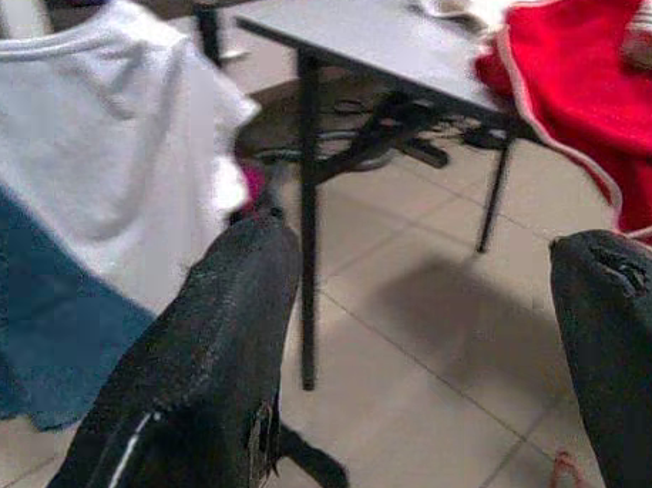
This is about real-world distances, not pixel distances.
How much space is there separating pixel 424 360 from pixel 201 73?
29.97 inches

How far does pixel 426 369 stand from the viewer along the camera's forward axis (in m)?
1.07

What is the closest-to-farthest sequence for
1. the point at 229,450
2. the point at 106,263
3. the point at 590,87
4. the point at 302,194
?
the point at 229,450 → the point at 590,87 → the point at 106,263 → the point at 302,194

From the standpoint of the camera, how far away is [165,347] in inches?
2.66

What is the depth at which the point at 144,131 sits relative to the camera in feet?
1.65

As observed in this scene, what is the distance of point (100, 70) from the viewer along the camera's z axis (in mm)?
455

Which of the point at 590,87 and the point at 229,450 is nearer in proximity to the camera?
the point at 229,450

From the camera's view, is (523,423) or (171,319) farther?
(523,423)

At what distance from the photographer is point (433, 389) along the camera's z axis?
40.91 inches

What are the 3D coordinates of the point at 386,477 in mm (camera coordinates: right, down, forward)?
(96, 363, 916)

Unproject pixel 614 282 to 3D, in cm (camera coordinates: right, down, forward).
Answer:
(3.8, 0.5, 7.4)

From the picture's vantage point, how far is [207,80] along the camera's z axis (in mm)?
493

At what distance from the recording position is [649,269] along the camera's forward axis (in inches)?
2.88

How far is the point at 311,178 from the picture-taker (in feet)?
2.62

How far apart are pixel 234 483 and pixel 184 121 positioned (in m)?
0.47

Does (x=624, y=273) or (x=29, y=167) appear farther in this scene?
(x=29, y=167)

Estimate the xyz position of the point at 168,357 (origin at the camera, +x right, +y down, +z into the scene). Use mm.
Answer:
(-17, 12, 66)

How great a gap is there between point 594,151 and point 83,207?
428 millimetres

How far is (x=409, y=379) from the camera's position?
105.7 centimetres

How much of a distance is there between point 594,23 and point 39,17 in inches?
30.74

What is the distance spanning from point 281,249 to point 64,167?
46.7cm

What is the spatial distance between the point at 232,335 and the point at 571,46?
1.613 feet

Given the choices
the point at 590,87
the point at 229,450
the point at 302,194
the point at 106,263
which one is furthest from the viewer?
the point at 302,194
